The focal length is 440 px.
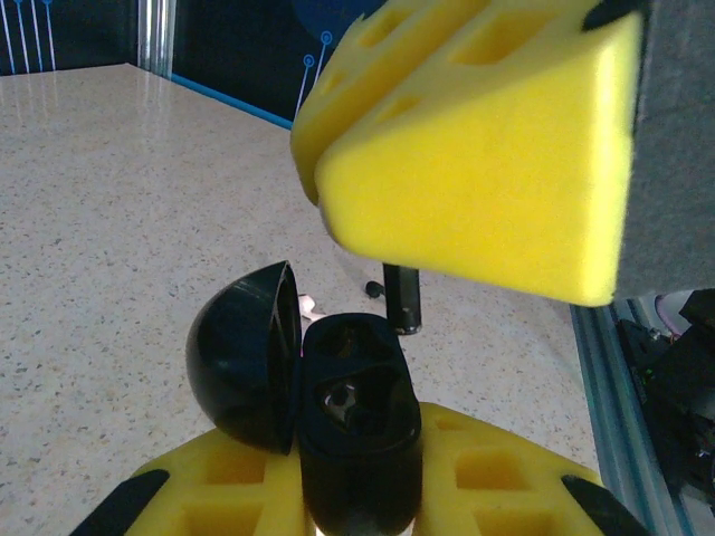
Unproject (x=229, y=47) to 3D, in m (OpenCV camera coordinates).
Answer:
(-0.201, -0.346, 0.680)

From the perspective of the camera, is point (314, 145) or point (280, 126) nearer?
point (314, 145)

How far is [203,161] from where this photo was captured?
0.486 m

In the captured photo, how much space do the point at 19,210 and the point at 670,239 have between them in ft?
1.349

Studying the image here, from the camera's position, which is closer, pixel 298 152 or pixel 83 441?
pixel 298 152

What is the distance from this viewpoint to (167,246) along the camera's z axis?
35.0 cm

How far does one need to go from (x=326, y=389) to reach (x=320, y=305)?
0.275 metres

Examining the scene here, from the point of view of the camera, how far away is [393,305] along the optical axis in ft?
0.302

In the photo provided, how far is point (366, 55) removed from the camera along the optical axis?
0.074 meters

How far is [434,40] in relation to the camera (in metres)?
0.071

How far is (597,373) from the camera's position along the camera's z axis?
0.407 m

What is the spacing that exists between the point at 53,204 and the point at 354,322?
14.08 inches

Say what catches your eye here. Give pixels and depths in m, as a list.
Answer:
- black charging case (358, 413): 0.073 m
- black earbud (374, 289): 0.372 m

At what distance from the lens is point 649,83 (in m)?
0.042

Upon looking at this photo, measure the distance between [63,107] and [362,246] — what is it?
575mm

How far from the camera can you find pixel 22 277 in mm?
282

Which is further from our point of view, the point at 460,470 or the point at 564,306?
the point at 564,306

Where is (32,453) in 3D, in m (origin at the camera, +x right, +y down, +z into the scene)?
(-0.152, 0.087, 0.201)
